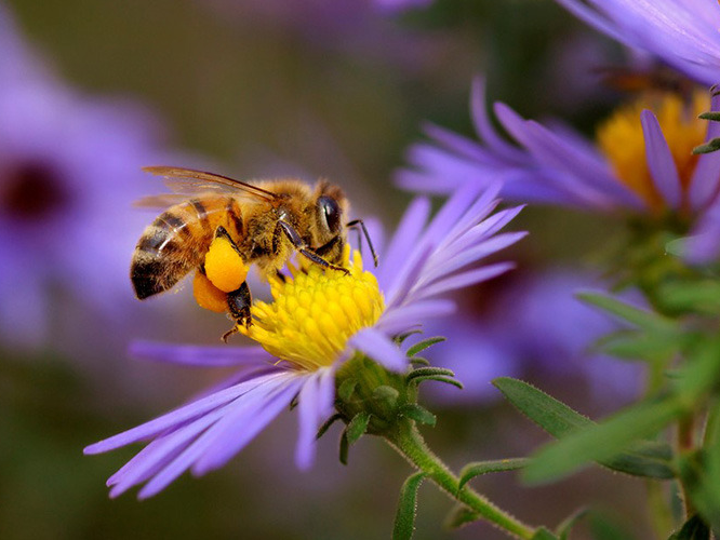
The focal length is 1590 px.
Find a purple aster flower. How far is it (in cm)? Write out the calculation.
Position in the image: (316, 338)
Opposite edges: (111, 490), (520, 208)
Span in the image = √((520 − 111)² + (490 − 208)²) = 497 px
Real span ≈ 2.7 cm
Depth = focal length × real span ÷ span in the image = 1590 × 2.7 ÷ 497 = 8.6 cm
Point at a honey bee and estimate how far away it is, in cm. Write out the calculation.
Position in the image: (241, 227)
Opposite edges: (140, 240), (360, 220)
Span in the image = √((360 − 140)² + (240 − 220)²) = 221 px
Real span ≈ 1.4 cm
Depth = focal length × real span ÷ span in the image = 1590 × 1.4 ÷ 221 = 10.1 cm
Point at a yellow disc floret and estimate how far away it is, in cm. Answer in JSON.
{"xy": [316, 312], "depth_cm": 9.0}
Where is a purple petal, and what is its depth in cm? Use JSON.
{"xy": [199, 354], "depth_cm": 9.3}
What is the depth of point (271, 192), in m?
0.104
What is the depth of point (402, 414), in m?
0.082
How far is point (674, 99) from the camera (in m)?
0.115
